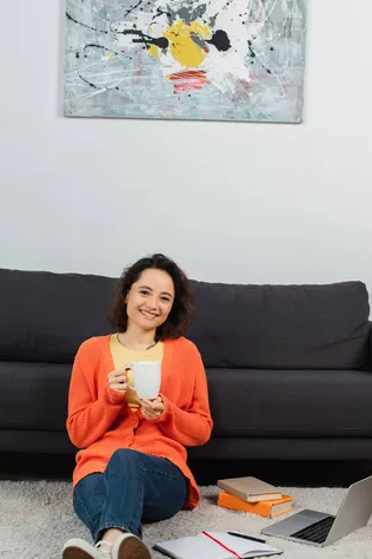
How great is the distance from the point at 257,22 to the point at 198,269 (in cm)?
111

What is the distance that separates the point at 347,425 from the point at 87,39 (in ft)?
6.68

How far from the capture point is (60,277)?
3.80 meters

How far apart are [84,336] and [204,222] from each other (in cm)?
86

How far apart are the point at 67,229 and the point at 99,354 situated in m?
1.41

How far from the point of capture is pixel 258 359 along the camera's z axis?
12.0 feet

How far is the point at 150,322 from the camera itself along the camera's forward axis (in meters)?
2.83

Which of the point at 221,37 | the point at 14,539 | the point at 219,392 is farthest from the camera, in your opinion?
the point at 221,37

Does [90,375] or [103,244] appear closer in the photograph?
[90,375]

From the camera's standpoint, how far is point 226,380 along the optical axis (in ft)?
10.7

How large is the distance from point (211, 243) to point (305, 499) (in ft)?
4.58

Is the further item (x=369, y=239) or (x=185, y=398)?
(x=369, y=239)

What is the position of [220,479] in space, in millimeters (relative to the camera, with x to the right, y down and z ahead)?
(128, 737, 3408)

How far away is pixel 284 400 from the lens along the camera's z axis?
128 inches

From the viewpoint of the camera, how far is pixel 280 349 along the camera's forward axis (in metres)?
3.68

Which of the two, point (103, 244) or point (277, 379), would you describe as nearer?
point (277, 379)

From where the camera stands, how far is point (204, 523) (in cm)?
285

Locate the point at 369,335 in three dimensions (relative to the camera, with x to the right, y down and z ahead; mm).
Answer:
(745, 228, 3766)

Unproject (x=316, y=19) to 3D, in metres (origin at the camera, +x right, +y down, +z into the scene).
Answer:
(0.58, -1.15, 4.12)

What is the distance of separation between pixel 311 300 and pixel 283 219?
1.68 feet

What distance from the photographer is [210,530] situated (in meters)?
2.79

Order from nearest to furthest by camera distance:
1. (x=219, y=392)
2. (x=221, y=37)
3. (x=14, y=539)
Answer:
(x=14, y=539) → (x=219, y=392) → (x=221, y=37)

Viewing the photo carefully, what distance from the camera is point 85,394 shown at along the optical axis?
111 inches
